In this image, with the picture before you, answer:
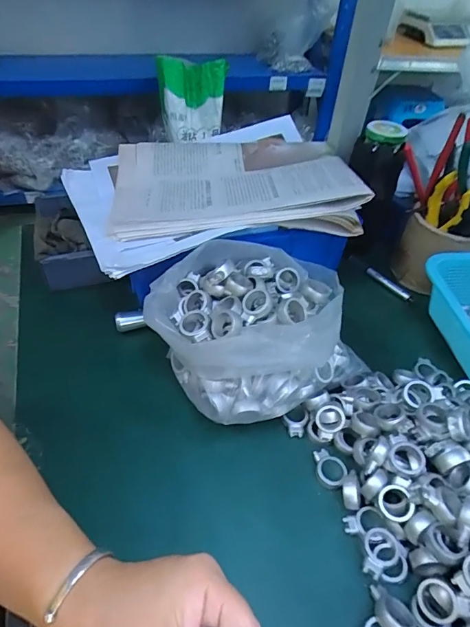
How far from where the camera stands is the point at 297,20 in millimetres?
1447

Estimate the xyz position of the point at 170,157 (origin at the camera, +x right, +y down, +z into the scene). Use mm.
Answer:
(-83, -203, 524)

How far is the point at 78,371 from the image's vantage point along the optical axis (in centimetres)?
42.7

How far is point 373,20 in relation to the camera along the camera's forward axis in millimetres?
423

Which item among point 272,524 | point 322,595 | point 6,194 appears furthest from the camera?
point 6,194

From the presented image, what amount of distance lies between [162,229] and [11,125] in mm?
2378

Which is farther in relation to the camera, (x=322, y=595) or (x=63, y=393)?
(x=63, y=393)

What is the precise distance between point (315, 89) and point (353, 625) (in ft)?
5.991

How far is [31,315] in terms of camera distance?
1.543 ft

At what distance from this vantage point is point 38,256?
46.6 centimetres

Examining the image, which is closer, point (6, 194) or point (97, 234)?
point (97, 234)

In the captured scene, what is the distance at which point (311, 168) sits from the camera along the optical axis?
0.477 meters

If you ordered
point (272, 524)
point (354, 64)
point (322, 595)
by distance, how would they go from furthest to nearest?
1. point (354, 64)
2. point (272, 524)
3. point (322, 595)

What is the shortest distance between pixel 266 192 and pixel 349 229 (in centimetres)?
10.1

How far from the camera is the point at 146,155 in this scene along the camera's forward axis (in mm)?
518

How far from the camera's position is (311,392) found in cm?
38.3

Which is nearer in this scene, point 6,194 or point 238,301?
point 238,301

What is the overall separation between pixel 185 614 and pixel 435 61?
1884mm

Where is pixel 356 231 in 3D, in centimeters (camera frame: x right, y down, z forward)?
(13.5, -9.1, 44.9)

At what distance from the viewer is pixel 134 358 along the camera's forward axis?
1.453 ft

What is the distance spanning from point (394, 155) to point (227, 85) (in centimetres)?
142.4

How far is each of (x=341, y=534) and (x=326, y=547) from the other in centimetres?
1.6

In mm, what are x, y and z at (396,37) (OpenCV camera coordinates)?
(646, -1101, 1613)
